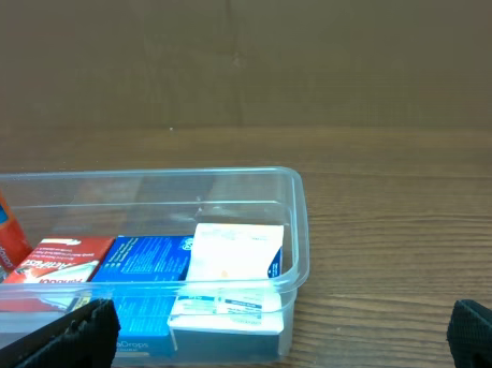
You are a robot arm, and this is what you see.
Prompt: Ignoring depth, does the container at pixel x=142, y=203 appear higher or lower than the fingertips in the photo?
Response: The container at pixel x=142, y=203 is higher in the photo.

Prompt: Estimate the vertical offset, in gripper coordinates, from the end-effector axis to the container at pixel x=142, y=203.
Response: It's 2.9in down.

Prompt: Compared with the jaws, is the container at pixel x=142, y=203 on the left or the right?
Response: It's left for the container at pixel x=142, y=203.

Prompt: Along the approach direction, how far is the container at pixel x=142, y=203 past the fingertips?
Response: Looks like 8.6in.

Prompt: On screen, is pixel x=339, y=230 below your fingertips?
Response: No.

